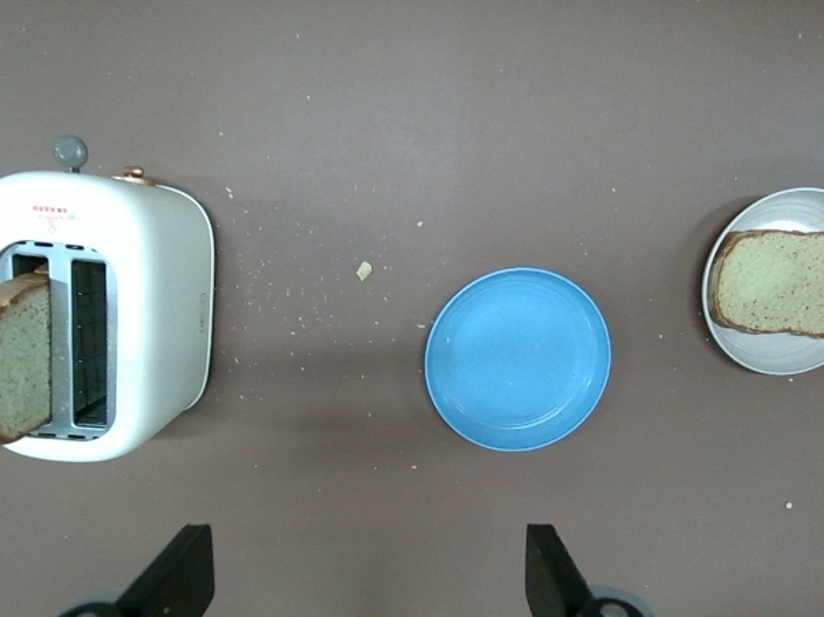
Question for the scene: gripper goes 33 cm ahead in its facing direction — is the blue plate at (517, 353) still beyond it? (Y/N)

Y.

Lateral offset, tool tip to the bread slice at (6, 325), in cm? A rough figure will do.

Left: 25 cm.

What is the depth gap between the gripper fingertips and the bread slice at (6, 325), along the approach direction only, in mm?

Roughly 184 mm.

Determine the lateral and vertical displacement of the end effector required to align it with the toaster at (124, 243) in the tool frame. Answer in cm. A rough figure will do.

Left: 20 cm, up: 11 cm.

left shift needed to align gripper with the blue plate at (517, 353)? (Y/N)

N.

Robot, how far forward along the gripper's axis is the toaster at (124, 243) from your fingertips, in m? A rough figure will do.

Roughly 0.23 m.

